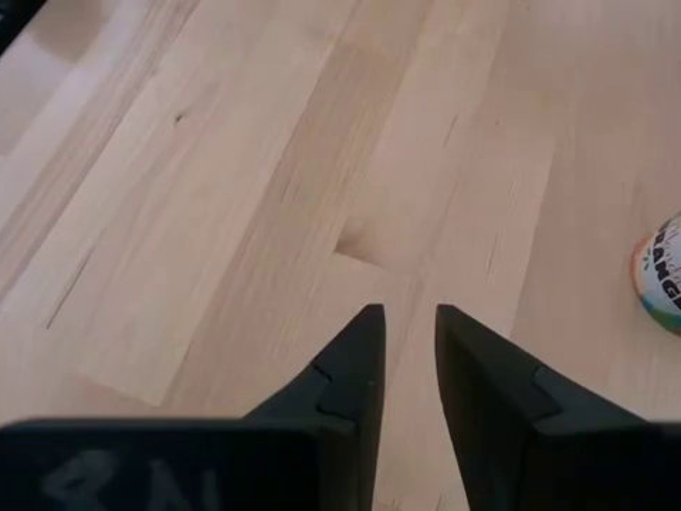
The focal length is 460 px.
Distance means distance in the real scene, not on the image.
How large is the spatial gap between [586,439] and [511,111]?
248 millimetres

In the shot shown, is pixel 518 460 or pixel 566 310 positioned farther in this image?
pixel 566 310

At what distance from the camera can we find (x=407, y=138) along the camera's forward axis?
0.839ft

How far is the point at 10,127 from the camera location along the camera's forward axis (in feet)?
0.876

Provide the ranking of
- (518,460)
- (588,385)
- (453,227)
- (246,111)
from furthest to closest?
(246,111), (453,227), (588,385), (518,460)

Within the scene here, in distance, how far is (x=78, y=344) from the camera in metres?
0.222

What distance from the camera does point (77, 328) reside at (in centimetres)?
22.5

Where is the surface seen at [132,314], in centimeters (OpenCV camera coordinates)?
(-9.9, 2.8, 22.6)

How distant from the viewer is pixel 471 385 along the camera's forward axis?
0.079 meters

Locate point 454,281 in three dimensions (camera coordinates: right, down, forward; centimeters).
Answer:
(5.7, 1.3, 22.5)

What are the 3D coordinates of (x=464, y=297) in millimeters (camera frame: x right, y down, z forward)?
(61, 20, 222)

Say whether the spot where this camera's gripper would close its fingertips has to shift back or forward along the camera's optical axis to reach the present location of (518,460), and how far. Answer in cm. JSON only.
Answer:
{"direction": "back", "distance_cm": 4.6}

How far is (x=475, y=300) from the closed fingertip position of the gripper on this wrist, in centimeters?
12.3

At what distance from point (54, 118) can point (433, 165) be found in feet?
0.702

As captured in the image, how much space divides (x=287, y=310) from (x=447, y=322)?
13.7 cm

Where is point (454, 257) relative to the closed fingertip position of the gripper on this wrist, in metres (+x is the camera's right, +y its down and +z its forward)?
(0.040, -0.018, 0.122)

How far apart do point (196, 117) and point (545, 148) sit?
197 mm

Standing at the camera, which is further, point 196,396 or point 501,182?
point 501,182

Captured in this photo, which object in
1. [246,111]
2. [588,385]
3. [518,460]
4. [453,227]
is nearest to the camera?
[518,460]

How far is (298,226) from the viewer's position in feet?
0.784

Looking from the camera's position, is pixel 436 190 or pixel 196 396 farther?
pixel 436 190

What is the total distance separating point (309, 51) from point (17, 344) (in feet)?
0.717

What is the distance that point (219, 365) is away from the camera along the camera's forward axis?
216mm

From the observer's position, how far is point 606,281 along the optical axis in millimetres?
222

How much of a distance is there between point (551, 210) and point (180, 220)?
194mm

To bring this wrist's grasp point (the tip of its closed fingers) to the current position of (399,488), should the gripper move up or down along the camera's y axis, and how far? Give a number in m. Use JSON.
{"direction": "down", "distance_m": 0.081}

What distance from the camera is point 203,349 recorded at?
219mm
